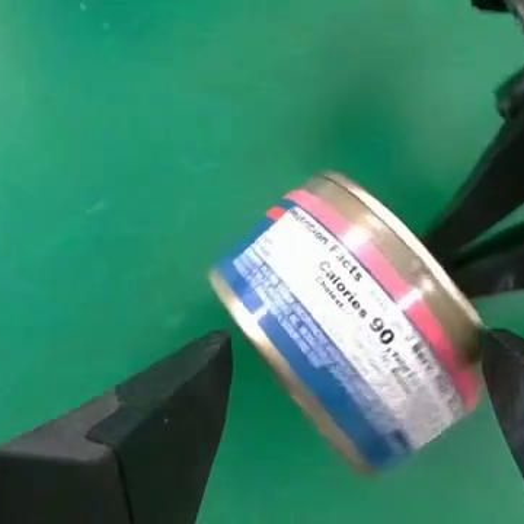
Query: Judging by the image, how wide do you think the can is (cm)? Roughly is fine. Spell it out.
Result: four centimetres
Query: how long the can is (cm)? Roughly is fine. Spell it out.
Result: seven centimetres
Query: Distance of the can from the lens (cm)? Roughly is fine. Spell it out.
Result: ten centimetres
